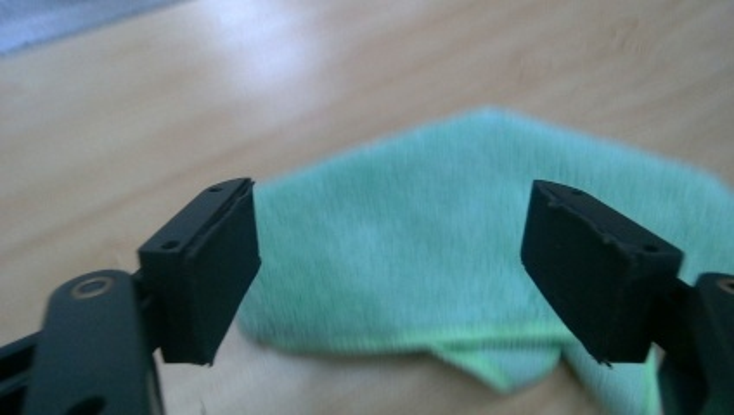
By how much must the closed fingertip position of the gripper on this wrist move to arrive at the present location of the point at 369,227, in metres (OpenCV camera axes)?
(-0.009, 0.009, 0.099)

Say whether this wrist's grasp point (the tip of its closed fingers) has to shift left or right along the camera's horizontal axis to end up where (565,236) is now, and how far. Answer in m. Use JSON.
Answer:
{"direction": "right", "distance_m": 0.038}

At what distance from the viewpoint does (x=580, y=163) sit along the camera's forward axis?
23.4 cm

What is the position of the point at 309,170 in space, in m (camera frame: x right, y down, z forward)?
(-0.035, -0.023, 0.226)

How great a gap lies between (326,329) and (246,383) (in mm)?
43

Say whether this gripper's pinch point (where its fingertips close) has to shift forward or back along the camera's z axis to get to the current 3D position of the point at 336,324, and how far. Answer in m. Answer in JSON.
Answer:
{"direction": "forward", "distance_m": 0.073}

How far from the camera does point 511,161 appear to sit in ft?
0.767

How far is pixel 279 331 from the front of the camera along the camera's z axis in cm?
18.2

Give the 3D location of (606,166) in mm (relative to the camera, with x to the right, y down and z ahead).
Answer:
(149, -26, 233)

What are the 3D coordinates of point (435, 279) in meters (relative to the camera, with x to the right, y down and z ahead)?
(0.036, 0.037, 0.196)

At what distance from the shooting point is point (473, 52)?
0.283m

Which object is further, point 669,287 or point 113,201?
point 113,201

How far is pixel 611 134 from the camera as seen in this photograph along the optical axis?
24.6 centimetres

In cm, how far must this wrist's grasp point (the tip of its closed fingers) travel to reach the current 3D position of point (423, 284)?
9.3

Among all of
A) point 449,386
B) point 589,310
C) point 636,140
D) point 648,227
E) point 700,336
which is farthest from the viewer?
point 636,140

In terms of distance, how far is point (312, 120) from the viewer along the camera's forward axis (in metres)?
0.248

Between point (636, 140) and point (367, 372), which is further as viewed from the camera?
point (636, 140)

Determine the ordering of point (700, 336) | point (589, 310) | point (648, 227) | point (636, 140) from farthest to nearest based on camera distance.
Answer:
point (636, 140)
point (648, 227)
point (589, 310)
point (700, 336)

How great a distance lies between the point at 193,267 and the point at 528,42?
0.304 metres

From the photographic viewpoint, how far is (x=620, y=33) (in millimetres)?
296

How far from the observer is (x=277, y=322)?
0.184m

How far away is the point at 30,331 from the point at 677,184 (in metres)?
0.363

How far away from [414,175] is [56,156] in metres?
0.221

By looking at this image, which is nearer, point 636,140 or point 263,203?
point 263,203

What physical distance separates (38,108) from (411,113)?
0.815ft

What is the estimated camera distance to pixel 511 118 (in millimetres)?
251

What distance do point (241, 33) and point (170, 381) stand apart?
244mm
